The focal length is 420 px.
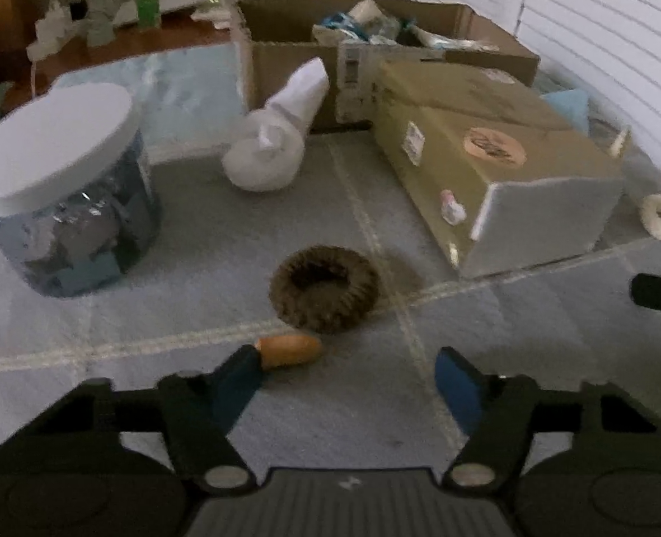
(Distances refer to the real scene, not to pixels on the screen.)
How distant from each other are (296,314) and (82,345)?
0.10 m

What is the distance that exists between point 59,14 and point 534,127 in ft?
2.69

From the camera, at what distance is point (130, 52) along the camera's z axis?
0.55m

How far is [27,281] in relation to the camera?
0.18m

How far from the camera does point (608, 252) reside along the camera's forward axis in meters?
0.22

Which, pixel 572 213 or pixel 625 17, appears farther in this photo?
pixel 625 17

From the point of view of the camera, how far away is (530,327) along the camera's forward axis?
0.590ft

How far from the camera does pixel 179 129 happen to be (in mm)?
283

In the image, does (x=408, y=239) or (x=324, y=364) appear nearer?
(x=324, y=364)

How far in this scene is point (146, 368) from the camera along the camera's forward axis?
161 mm

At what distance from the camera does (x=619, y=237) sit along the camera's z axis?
22.7cm

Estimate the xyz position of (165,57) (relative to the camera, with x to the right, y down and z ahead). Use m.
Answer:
(-0.178, -0.221, 0.379)

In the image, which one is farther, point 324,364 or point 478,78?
point 478,78

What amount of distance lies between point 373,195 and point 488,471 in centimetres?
19.3

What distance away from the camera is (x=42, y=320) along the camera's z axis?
17.2 centimetres

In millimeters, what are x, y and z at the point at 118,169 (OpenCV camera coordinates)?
(-95, -43, 166)

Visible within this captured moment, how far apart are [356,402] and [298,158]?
0.13m

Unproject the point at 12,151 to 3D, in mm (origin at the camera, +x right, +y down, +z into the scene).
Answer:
(-151, -53, 148)

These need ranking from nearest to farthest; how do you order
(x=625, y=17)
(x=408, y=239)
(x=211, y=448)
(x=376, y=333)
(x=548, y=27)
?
(x=211, y=448), (x=376, y=333), (x=408, y=239), (x=625, y=17), (x=548, y=27)

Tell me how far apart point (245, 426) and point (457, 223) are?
126mm

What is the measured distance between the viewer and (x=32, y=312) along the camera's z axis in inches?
6.84

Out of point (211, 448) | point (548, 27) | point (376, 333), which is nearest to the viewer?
point (211, 448)

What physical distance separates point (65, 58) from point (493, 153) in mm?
741
